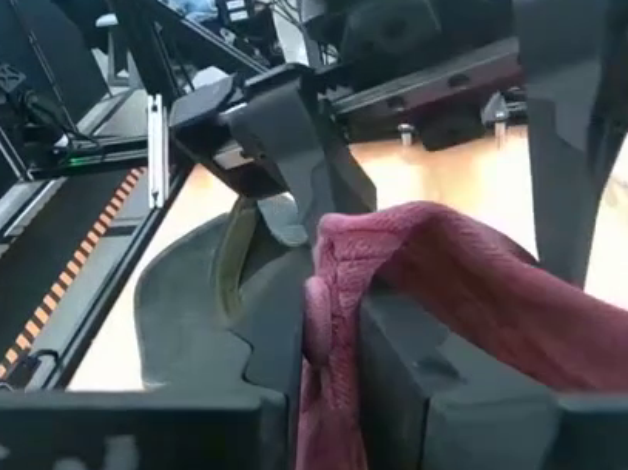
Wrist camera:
the spot at x=400, y=107 depth (from camera) (cm) ... 18
measured depth of the spot at x=513, y=100 (cm) ... 66
camera-to-spot at x=289, y=367 distance (cm) ... 7
front-most of the spot at x=175, y=313, the spot at x=151, y=114 ... spot at x=175, y=313
the spot at x=193, y=63 z distance from camera (cm) ... 67
3D distance between the spot at x=289, y=367 and the spot at x=150, y=31 (cm) ... 67
the spot at x=150, y=31 observed depth (cm) ... 64
